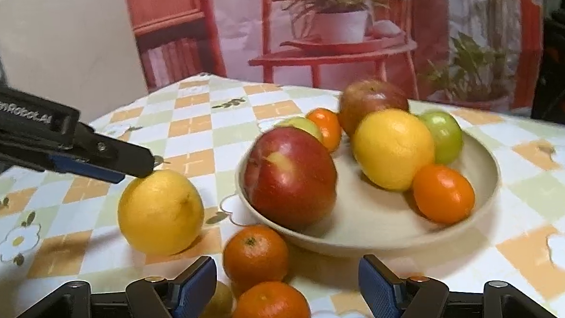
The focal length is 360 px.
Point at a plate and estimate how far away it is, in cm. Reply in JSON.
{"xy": [369, 220], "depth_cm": 23.7}
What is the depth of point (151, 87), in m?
0.867
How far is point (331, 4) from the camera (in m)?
0.834
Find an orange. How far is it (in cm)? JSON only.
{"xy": [273, 315], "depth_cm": 15.3}
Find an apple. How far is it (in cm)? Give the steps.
Pixel: (289, 174)
Edges: (248, 156), (335, 199)
Size in the image = √((335 - 248)² + (199 - 156)²) = 97 px
True size ≈ 6.3 cm
Depth = focal length × true size / size in the image = 360 × 6.3 / 97 = 23.4 cm
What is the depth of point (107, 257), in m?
0.238
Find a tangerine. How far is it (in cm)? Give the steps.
Pixel: (257, 252)
Edges: (223, 262), (287, 248)
Size in the image = √((287 - 223)² + (262 - 248)²) = 66 px
True size ≈ 3.6 cm
Depth = focal length × true size / size in the image = 360 × 3.6 / 66 = 19.6 cm
